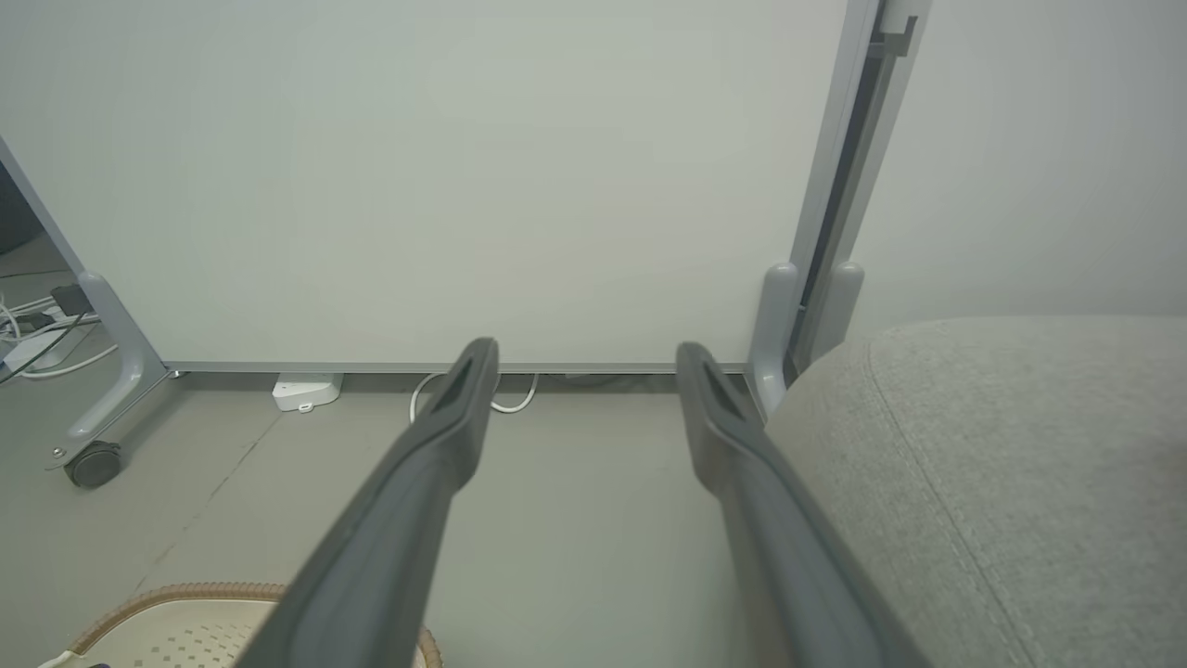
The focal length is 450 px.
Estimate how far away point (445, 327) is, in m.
0.636
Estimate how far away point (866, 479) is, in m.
0.227
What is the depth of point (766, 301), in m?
0.587
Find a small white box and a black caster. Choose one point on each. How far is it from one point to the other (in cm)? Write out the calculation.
Small white box: pixel (302, 391), depth ~ 71.1 cm
Black caster: pixel (96, 465), depth ~ 59.3 cm
Difference in the image plane ~ 24.7 cm
Depth difference = 71.1 - 59.3 = 11.8 cm
Straight-line distance = sqrt(difference in the image plane**2 + depth difference**2) = sqrt(24.7**2 + 11.8**2) = 27.4 cm
